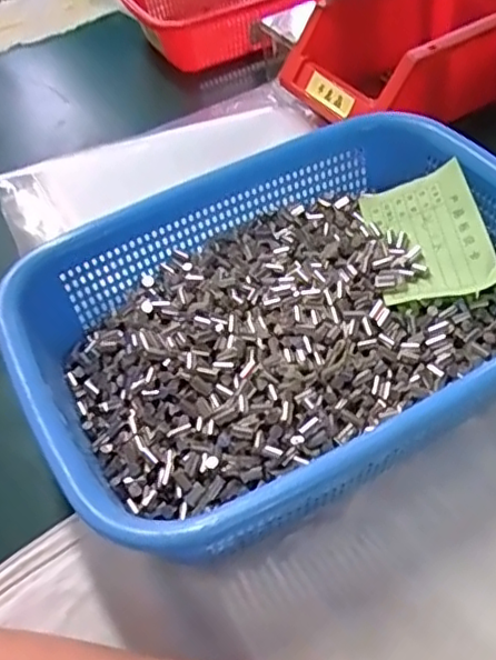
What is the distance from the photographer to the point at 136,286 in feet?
1.36

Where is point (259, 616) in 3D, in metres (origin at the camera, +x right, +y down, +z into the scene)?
(0.005, 0.128, 0.300)

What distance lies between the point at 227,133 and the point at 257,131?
29mm

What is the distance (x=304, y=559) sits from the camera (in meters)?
0.32

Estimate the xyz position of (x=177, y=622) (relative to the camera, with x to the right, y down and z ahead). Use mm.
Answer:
(-31, 129, 299)

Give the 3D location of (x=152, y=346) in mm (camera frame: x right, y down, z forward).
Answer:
(-50, 9, 362)

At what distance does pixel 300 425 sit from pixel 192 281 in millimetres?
113

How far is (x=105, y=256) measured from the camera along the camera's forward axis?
39.4 centimetres

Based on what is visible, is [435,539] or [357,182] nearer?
[435,539]

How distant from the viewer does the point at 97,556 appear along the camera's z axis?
0.33 metres

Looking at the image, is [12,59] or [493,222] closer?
[493,222]

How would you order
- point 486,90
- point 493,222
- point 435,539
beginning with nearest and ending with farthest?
point 435,539 → point 493,222 → point 486,90

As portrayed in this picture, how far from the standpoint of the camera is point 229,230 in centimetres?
42.9

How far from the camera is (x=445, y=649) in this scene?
0.928ft

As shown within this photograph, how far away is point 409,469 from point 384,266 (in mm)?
116

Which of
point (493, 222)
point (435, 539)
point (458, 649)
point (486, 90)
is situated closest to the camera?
point (458, 649)

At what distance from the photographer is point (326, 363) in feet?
1.14

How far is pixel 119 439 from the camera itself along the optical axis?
34.2cm

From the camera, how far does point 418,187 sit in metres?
0.41

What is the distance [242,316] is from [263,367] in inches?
1.40

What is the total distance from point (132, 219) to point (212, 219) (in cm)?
4.9

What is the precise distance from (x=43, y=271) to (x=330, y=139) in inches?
7.50

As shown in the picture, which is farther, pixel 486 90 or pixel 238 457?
pixel 486 90
